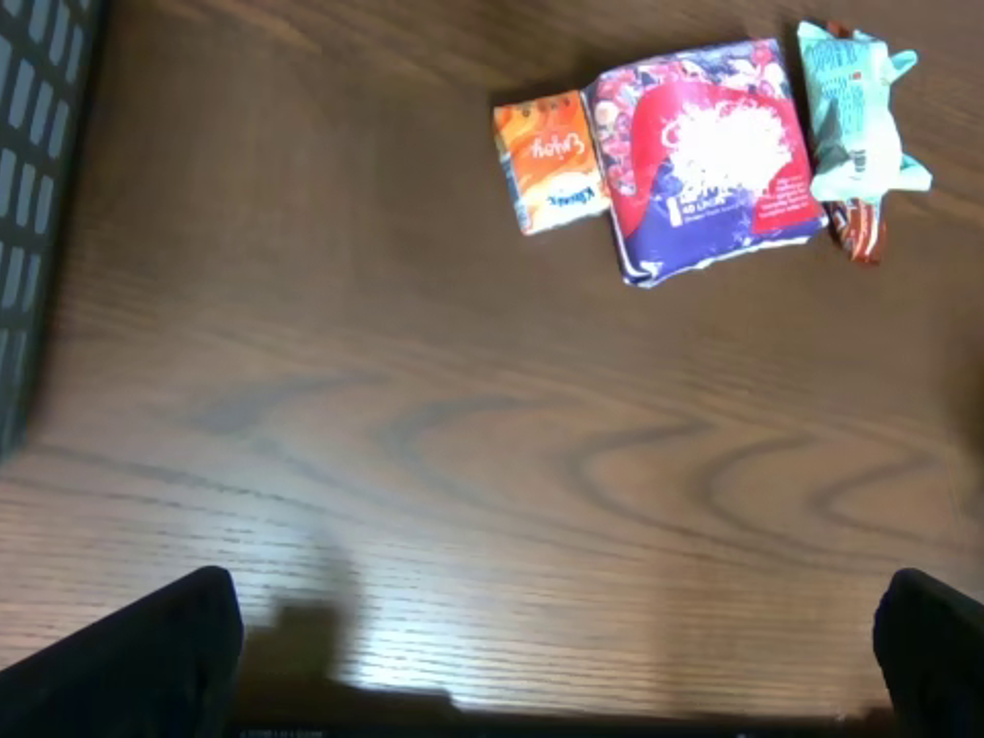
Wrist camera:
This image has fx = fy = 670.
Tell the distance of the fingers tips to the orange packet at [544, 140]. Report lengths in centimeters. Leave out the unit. 33.6
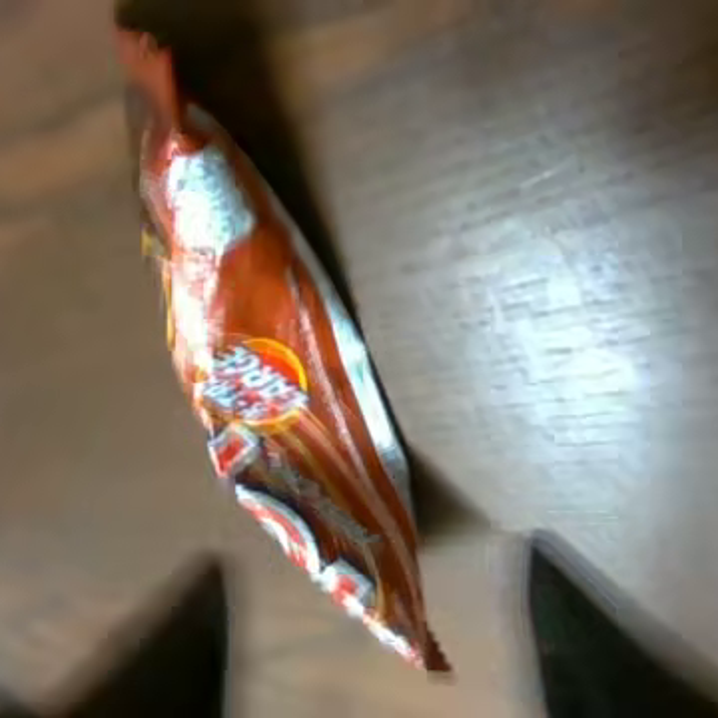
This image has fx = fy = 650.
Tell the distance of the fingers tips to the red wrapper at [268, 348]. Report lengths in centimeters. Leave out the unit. 6.7
